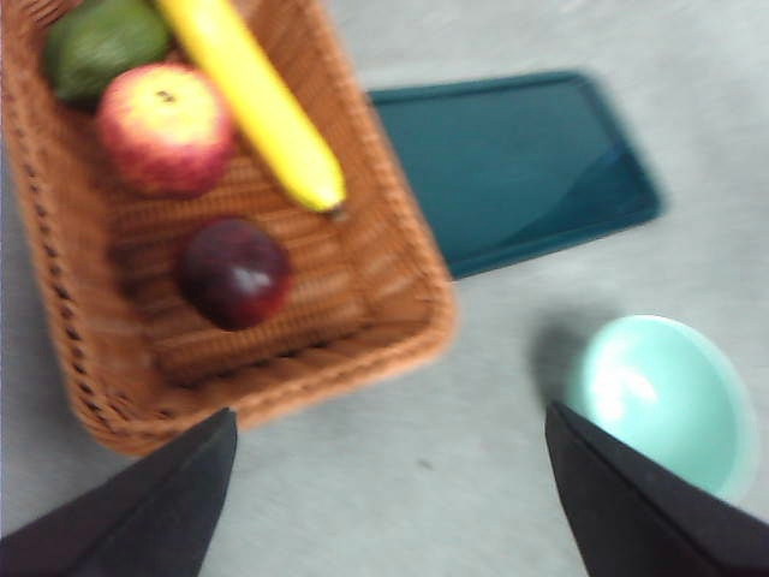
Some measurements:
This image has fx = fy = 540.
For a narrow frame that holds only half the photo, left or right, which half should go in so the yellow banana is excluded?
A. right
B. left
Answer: A
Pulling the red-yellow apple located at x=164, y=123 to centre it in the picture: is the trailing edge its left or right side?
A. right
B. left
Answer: B
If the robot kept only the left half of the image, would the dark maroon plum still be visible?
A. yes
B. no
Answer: A
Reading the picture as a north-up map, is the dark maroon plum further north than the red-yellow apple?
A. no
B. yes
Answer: A
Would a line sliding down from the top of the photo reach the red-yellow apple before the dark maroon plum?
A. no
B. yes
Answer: B
